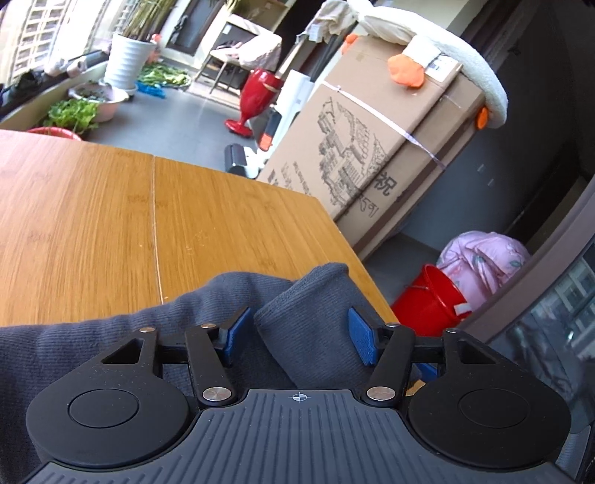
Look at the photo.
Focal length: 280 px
Question: Is the wooden table @ 93,223 nearer to the camera than the large cardboard box @ 372,156, or the other way round?
Answer: the wooden table

Question: Order the spot at pixel 184,131 and the red bucket @ 428,302 by distance to the camera: which is closest?
Answer: the red bucket @ 428,302

Question: In this image, which is closer: the dark grey garment @ 309,328 or the spot at pixel 243,42?
Answer: the dark grey garment @ 309,328

Question: I'm checking: the spot at pixel 408,264 further than 78 centimetres from the camera? Yes or no?
Answer: yes

Question: What's the difference between how far the spot at pixel 331,56 is and how far the spot at pixel 150,213 is from the camera? Roughly is fine.
Answer: about 100 centimetres

Question: Is distance camera to the spot at pixel 162,250 smaller than 11 centimetres? Yes or no?
Answer: no

